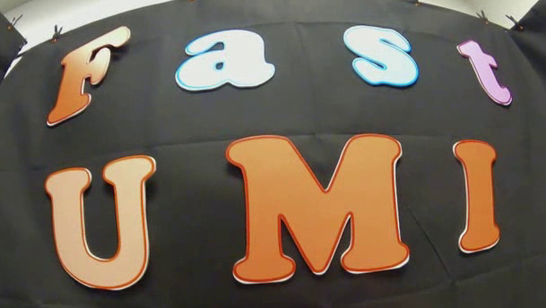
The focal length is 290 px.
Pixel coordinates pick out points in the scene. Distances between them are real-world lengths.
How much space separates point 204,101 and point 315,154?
0.288 metres

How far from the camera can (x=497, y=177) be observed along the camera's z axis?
637 millimetres

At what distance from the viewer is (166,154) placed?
0.603m

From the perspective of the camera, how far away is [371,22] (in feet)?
2.553

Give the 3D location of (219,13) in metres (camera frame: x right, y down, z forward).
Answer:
(-0.148, -0.490, 0.763)

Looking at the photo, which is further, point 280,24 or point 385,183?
point 280,24

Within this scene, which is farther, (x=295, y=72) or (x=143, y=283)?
(x=295, y=72)

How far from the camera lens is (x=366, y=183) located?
1.927 ft

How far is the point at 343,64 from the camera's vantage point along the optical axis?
71.0 centimetres

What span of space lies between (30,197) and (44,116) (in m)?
0.285

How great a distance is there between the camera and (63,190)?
579mm

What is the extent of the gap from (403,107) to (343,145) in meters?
0.216

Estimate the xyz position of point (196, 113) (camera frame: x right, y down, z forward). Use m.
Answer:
(-0.172, -0.111, 0.643)

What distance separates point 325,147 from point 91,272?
2.073 ft

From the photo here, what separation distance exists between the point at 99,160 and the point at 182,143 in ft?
0.724

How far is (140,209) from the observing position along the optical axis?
0.555 meters

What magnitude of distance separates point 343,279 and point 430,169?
1.186 feet

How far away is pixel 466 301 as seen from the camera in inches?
21.30

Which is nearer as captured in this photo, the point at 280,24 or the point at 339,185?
the point at 339,185

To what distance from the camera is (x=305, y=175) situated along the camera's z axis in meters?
0.589

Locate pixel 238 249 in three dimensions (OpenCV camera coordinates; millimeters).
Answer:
(-69, 217, 548)
